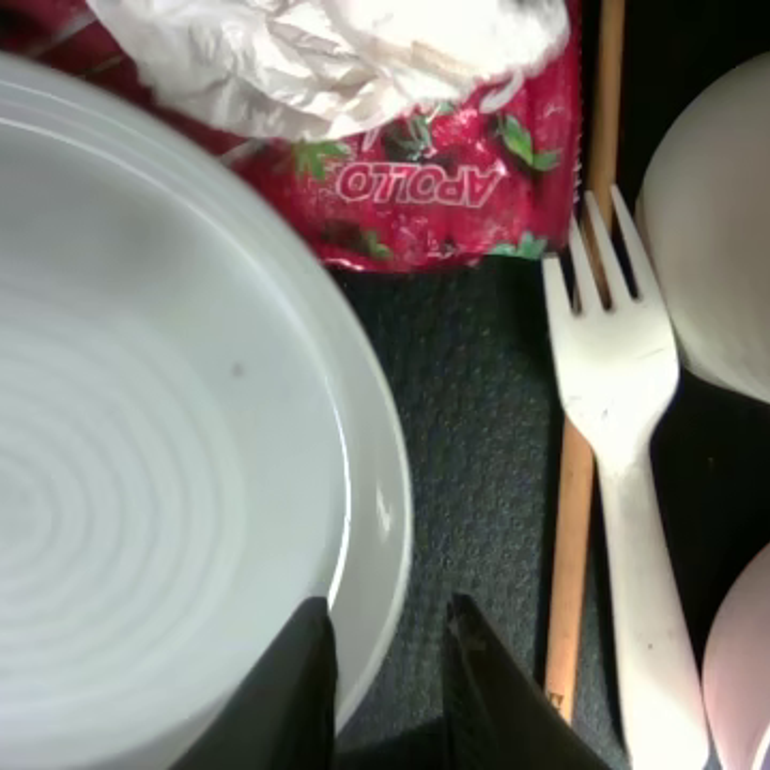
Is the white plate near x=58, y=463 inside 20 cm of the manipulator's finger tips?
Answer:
yes
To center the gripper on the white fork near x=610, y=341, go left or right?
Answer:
right
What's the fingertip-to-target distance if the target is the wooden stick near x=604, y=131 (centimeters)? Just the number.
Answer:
10.9
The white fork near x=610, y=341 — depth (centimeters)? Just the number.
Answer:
14.6
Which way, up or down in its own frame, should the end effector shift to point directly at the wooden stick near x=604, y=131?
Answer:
up
